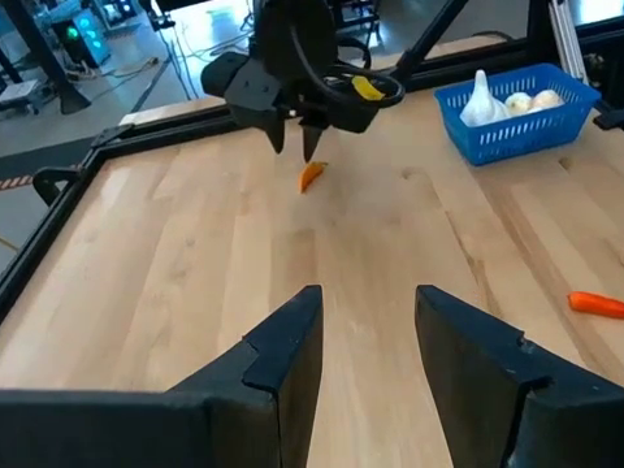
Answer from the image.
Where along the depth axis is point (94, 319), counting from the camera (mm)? Looking through the camera, point (94, 319) is about 435 millimeters away.
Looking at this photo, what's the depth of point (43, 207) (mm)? Point (43, 207) appears at a camera distance of 2420 millimeters.
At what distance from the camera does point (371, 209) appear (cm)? The distance from the camera to point (371, 209) is 46.5 centimeters.
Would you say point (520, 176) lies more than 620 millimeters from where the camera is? no
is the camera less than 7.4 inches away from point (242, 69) no
